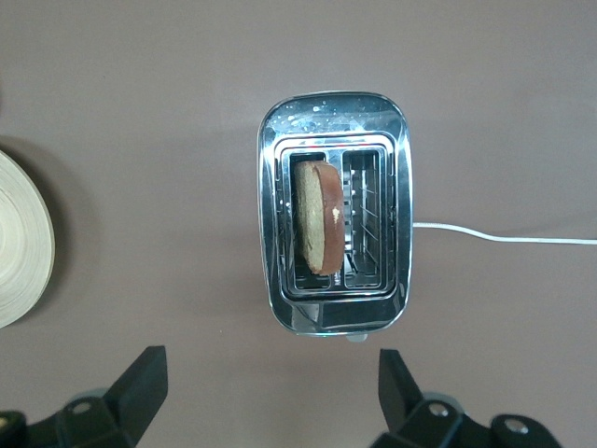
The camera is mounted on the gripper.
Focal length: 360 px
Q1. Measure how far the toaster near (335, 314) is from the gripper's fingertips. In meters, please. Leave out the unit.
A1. 0.219

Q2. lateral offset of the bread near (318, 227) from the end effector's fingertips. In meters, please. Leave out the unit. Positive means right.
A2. 0.028

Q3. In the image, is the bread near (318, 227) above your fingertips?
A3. yes

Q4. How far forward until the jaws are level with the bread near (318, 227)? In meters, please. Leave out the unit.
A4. 0.163

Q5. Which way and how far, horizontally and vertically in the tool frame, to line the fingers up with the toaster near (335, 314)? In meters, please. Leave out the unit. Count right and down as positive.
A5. [0.049, 0.057]

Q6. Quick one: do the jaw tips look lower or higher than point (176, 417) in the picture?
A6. higher

